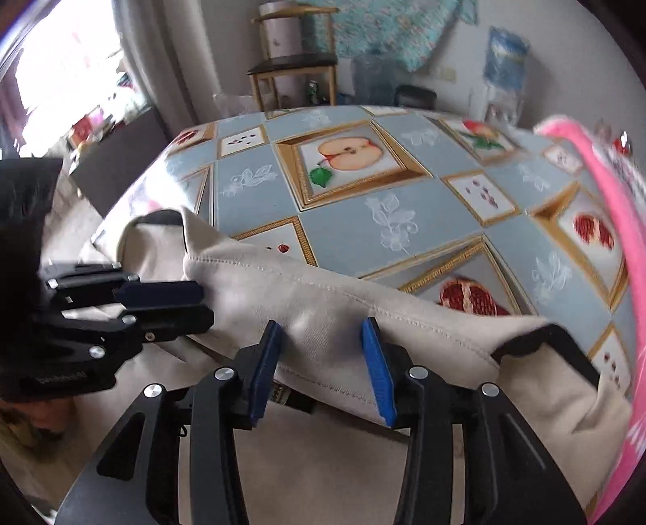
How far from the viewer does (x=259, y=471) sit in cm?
9.2

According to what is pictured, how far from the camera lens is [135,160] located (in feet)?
3.129

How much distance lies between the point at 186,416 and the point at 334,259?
139 mm

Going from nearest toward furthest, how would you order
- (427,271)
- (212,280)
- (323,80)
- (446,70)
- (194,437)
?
1. (194,437)
2. (212,280)
3. (427,271)
4. (446,70)
5. (323,80)

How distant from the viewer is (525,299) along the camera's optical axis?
14.2 cm

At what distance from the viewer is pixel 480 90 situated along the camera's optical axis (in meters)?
0.991

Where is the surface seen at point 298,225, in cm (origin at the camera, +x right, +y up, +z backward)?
(-1.7, 3.4, -19.8)

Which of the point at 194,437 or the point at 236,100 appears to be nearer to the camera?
the point at 194,437

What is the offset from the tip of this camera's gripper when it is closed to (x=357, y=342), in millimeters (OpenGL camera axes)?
(17, -1, 12)

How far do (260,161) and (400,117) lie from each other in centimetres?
20.8

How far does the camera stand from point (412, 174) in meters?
0.225

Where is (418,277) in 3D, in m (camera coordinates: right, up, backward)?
(0.068, -0.007, -0.163)

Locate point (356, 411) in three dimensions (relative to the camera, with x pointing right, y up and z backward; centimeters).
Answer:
(1.8, -7.1, -10.6)

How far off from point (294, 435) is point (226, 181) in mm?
243

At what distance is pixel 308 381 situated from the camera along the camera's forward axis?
0.390 feet

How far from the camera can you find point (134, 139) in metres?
0.882

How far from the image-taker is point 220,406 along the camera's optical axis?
2.38 inches

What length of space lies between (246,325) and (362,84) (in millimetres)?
1625

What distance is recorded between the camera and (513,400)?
0.099 m

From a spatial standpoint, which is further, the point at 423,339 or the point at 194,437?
the point at 423,339

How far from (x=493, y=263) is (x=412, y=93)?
1.414 meters

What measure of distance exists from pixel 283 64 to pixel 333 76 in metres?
0.245

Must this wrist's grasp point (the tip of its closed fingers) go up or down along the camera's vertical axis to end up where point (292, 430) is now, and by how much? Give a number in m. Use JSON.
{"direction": "down", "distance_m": 0.046}

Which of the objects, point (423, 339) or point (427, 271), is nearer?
point (423, 339)

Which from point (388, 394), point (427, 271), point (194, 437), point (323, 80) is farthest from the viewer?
point (323, 80)

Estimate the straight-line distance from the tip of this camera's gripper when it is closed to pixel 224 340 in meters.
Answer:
0.058

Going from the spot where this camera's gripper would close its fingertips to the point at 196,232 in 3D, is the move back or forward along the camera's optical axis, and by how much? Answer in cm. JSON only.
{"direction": "forward", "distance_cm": 2.6}
